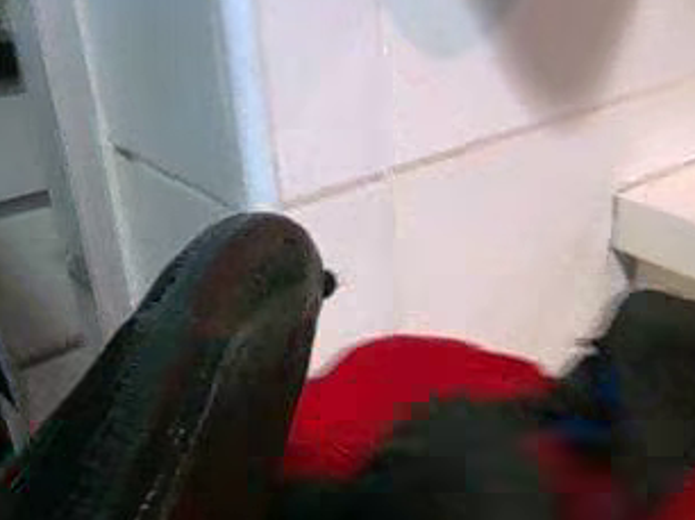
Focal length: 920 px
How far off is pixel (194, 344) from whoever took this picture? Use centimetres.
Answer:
7.4
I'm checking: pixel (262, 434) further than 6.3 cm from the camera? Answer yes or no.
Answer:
Yes.
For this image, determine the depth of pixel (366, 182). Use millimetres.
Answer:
390
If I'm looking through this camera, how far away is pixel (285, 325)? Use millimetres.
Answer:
92
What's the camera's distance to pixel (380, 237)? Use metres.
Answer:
0.403
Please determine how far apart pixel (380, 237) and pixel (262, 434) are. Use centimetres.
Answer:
32.3
